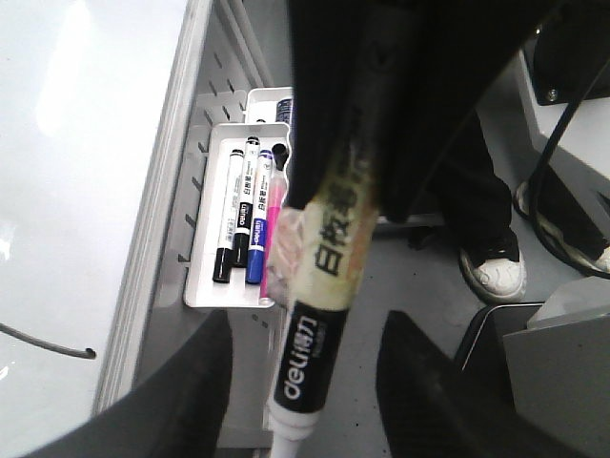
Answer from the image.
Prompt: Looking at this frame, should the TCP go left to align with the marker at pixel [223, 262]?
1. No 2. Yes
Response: 2. Yes

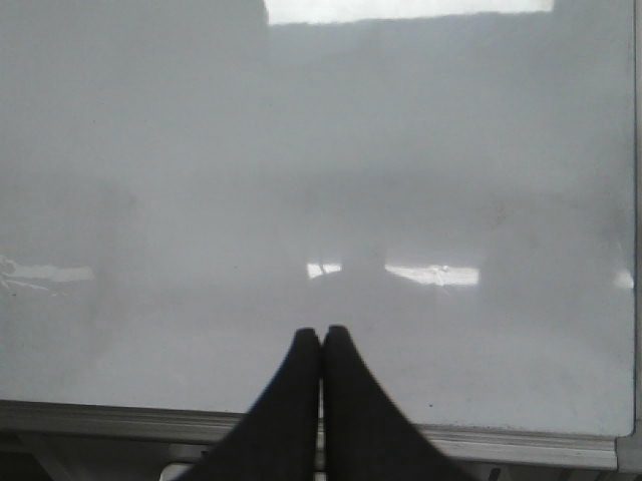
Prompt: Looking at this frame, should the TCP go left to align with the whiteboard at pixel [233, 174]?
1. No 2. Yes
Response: 2. Yes

